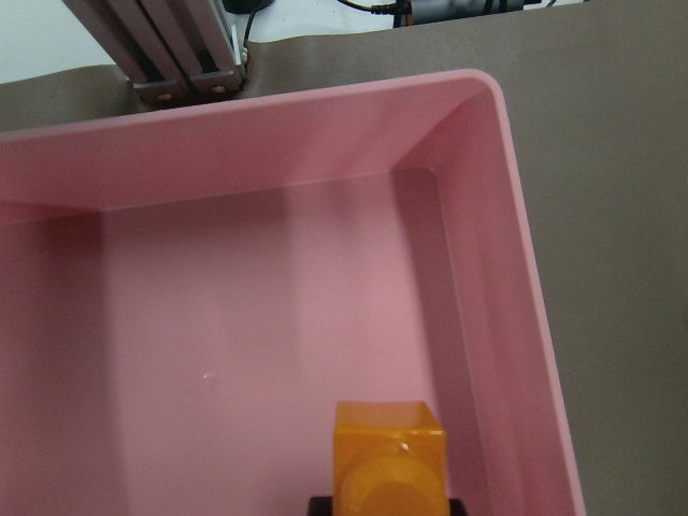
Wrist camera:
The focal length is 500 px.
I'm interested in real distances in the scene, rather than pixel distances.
From the spot at pixel x=593, y=199, how far is the spot at pixel x=152, y=398? Tell me briefly.
Around 293 mm, point to point.

Measure the spot at pixel x=9, y=343 to the spot at pixel x=510, y=74, straight line. Tell me briefly.
351 mm

From the spot at pixel x=576, y=238, how far is the spot at pixel x=620, y=475? Tell me briefly.
Best guess: 141 mm.

What's the range from the camera to the spot at pixel x=152, y=398? Tell me briefly.
290 mm from the camera.

Estimate the distance between the camera and the spot at pixel x=510, y=74. Tell me briefly.
It's roughly 321 mm from the lens.

What is the distance between the camera and the spot at pixel x=9, y=343? Tell me briefly.
Estimated at 294 mm.

depth from camera for the spot at pixel x=620, y=475
Tell me briefly.
Somewhere near 286 mm.

What's the distance from my viewpoint to the spot at pixel x=81, y=260? Tell me briefly.
The camera is 302 mm from the spot at pixel x=81, y=260.

